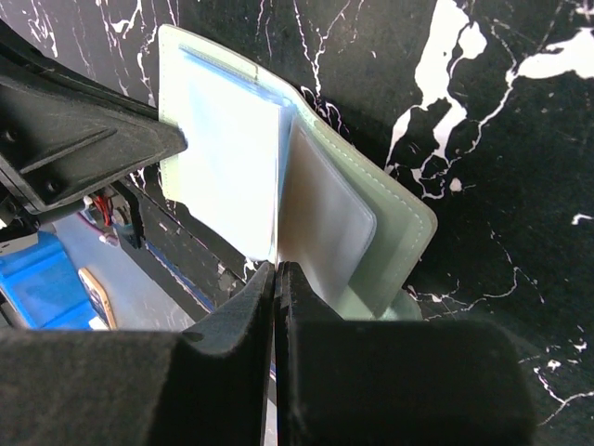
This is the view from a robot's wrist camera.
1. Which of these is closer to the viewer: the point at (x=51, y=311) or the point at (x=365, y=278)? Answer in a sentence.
In the comparison between the point at (x=51, y=311) and the point at (x=365, y=278), the closer to the camera is the point at (x=365, y=278).
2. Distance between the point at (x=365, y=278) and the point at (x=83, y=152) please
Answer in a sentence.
In the real scene, the point at (x=365, y=278) and the point at (x=83, y=152) are separated by 156 mm, point to point.
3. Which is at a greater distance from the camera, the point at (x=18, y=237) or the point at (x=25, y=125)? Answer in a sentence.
Ranking the point at (x=18, y=237) and the point at (x=25, y=125) by depth, the farther comes out as the point at (x=18, y=237).
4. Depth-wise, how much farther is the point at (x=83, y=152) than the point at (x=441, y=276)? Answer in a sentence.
Seen from the camera, the point at (x=83, y=152) lies further off than the point at (x=441, y=276) by about 46 mm.
